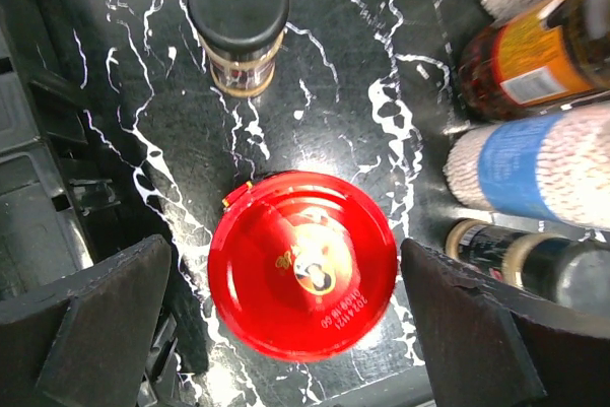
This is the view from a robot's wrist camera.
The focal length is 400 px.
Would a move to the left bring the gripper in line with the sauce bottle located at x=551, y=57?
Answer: No.
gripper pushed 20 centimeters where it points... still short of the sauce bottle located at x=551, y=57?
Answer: No.
